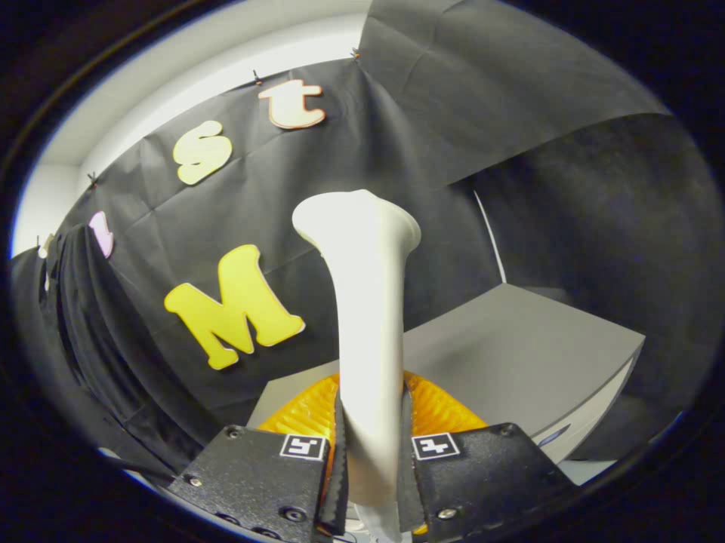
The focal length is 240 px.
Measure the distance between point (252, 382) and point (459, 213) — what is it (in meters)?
0.849

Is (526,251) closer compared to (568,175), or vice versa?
(568,175)

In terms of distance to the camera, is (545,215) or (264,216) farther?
(264,216)

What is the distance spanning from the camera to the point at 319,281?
0.661 metres

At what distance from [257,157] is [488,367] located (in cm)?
76.3

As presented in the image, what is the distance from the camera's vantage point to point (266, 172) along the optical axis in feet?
1.931

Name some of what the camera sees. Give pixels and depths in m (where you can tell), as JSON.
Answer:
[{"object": "creased black cloth wall", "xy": [414, 105], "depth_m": 0.479}, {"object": "cream-white garment steamer", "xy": [368, 317], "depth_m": 0.124}, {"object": "plain mid-grey table", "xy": [535, 354], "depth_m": 0.221}, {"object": "white wall", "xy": [202, 53]}, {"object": "black garment", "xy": [85, 324]}]

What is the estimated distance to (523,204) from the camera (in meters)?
0.435

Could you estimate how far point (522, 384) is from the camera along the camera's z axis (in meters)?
0.189

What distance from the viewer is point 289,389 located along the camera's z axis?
0.400 meters

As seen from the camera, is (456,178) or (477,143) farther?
(456,178)

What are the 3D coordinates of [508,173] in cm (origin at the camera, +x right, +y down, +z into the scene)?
(31.8, -25.1, 42.4)

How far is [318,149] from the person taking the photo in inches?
23.63

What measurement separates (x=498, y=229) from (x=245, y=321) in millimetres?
746

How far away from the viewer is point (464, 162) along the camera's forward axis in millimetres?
466

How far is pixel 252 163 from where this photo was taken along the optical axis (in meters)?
0.579

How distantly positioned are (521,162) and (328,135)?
0.519 meters

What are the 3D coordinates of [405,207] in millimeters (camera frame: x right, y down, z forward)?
(122, -208, 664)
